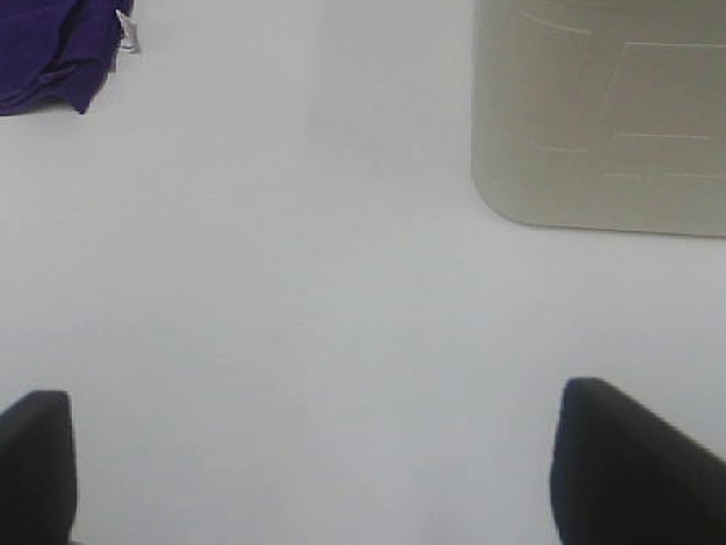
- Of point (362,535) and point (40,236), which one is farther from the camera?
= point (40,236)
- Say how much deeper point (599,200) sits than point (640,447). Report lengths in inches. Digits only.
= 11.1
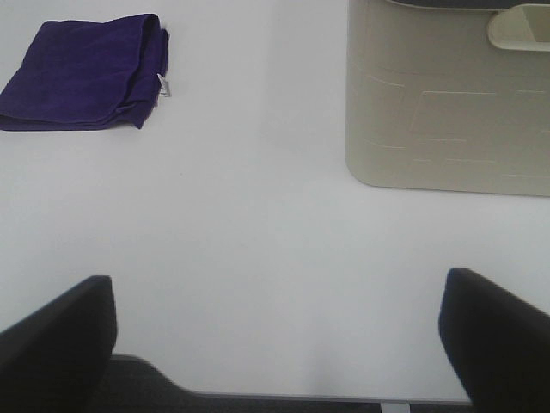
- Of point (45,367) and point (496,24), which one is farther from the camera?
= point (496,24)
- Say how much deeper point (217,40) sits than point (43,164). Report lengths in inches. Digits only.
= 3.8
